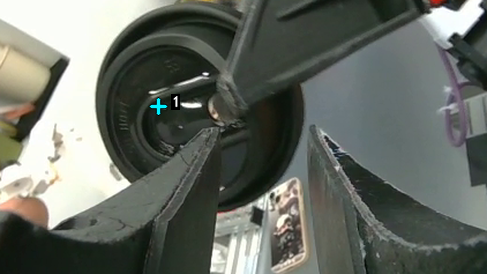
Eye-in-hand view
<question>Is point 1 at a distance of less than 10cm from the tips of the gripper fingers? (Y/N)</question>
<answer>Y</answer>
